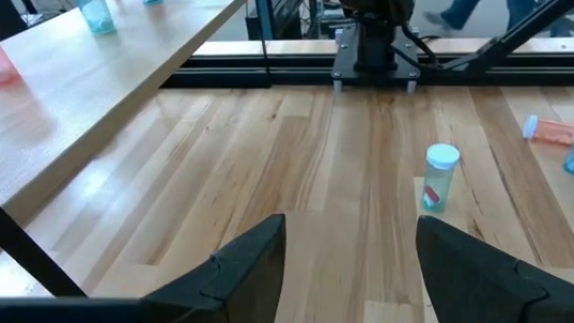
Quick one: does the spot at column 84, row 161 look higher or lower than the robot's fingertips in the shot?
Higher
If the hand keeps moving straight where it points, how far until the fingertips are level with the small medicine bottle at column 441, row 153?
18.3 cm
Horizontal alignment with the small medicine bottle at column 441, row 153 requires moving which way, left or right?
Right
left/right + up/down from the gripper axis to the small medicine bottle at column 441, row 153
Right by 8.7 cm, down by 3.0 cm
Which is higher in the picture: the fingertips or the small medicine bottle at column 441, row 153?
The small medicine bottle at column 441, row 153
